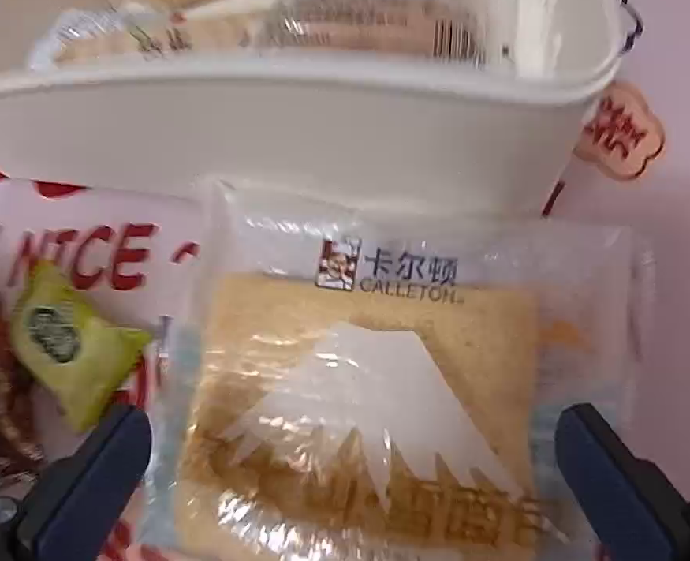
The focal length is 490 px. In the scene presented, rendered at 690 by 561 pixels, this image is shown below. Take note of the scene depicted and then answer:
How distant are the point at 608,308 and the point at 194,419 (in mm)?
132

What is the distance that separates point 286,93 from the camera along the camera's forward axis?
0.108 m

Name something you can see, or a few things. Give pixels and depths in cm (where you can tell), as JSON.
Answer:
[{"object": "clear bread packet", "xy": [374, 418]}, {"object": "white bin", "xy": [271, 134], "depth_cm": 12.9}]

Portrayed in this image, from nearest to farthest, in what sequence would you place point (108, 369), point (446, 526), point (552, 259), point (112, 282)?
point (446, 526) → point (552, 259) → point (108, 369) → point (112, 282)

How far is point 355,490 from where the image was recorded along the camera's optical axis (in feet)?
0.387

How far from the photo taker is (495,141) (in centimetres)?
10.6

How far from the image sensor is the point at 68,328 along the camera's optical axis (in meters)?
0.168

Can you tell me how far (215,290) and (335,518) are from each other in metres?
0.078

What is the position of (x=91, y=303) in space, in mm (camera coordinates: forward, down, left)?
(190, 11, 110)

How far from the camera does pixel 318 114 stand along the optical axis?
114 mm

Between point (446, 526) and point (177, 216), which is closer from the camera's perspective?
point (446, 526)

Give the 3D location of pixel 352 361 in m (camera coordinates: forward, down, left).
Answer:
(0.126, 0.021, -0.002)

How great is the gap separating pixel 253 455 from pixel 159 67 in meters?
0.108

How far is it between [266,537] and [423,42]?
17.6 cm

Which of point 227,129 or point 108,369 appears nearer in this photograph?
point 227,129

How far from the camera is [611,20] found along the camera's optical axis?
3.45 inches

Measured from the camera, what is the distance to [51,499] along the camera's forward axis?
6.8 cm

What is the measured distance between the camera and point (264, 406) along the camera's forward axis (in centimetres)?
12.9
